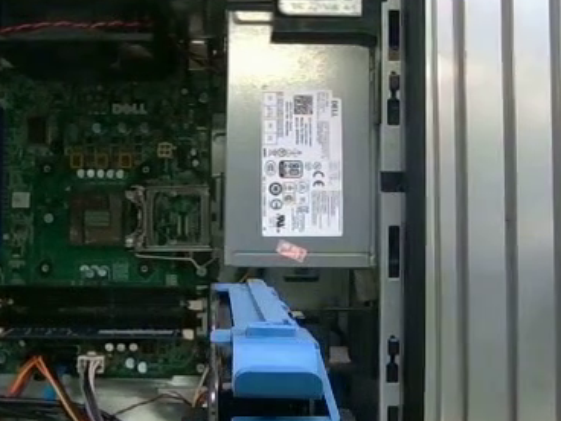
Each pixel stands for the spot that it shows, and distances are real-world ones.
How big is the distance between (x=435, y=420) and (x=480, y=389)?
1.72 inches

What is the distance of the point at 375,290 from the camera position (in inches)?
12.69

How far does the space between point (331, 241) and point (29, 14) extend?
19.9 cm

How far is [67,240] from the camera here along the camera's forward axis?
1.456 ft

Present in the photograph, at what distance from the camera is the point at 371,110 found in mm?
325

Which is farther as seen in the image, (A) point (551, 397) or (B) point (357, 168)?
(A) point (551, 397)

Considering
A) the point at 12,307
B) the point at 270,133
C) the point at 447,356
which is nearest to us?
the point at 270,133

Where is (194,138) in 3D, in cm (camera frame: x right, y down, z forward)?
(-6.6, -5.5, 45.5)

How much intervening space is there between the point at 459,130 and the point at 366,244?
21.9 centimetres

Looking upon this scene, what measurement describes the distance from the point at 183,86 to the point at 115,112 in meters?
0.06

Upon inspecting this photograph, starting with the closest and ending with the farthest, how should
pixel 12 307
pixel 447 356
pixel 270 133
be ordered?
pixel 270 133 → pixel 12 307 → pixel 447 356

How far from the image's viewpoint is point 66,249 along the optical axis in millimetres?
444

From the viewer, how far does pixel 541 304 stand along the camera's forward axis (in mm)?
503

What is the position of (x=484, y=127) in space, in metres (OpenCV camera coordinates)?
(0.162, -0.067, 0.500)

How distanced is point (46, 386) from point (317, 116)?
0.26 m

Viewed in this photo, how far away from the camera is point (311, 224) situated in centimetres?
32.1

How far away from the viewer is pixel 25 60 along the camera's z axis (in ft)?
1.13

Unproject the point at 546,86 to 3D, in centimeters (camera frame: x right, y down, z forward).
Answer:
(21.4, -10.0, 50.6)

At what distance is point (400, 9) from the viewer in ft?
1.05

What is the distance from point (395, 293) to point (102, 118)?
0.851 feet

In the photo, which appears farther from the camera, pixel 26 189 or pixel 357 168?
pixel 26 189

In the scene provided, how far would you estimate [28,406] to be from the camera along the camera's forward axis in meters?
0.39
